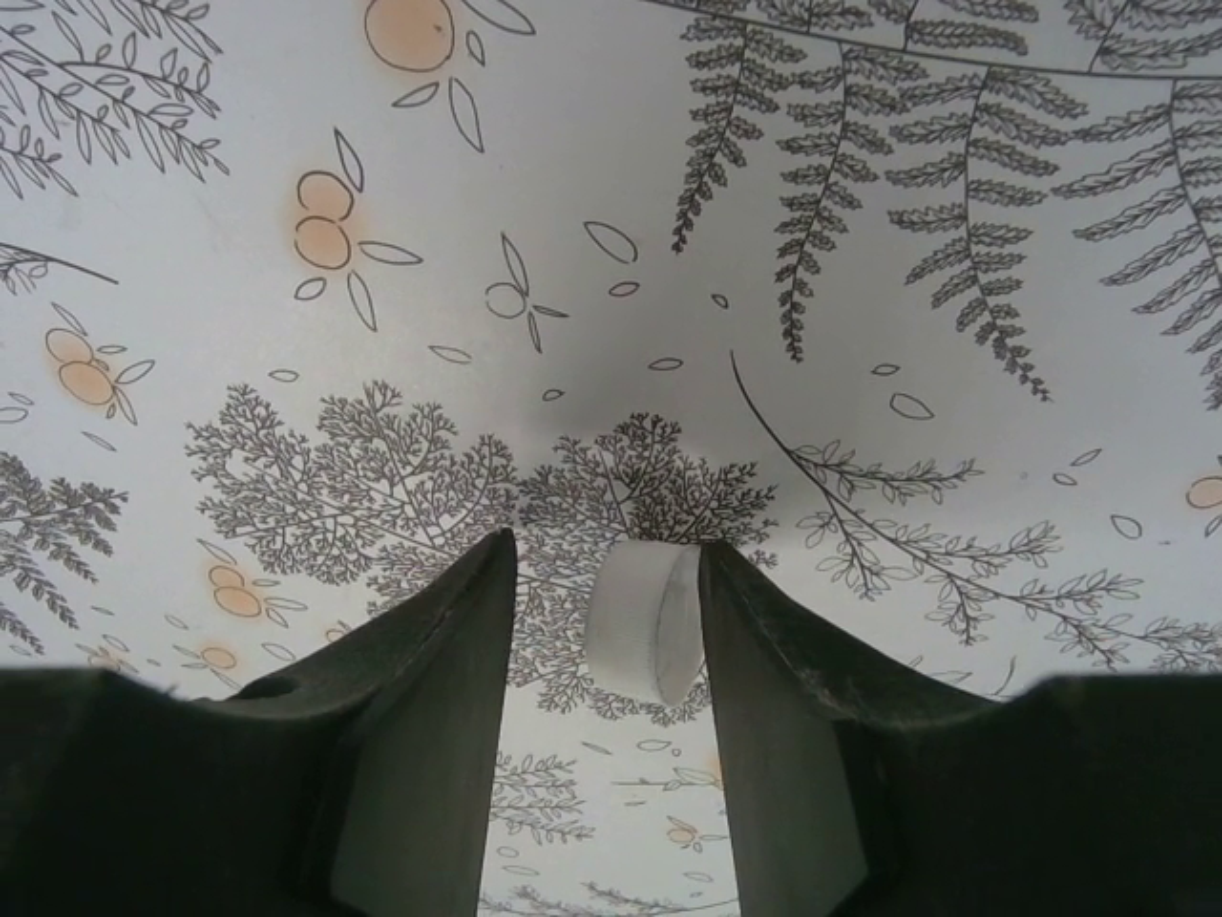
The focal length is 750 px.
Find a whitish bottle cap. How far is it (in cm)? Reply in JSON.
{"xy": [646, 621], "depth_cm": 13.5}
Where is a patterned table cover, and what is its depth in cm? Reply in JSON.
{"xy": [898, 230], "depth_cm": 11.5}
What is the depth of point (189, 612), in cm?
18.1
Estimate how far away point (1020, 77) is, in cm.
10.2
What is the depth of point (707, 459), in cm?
14.2
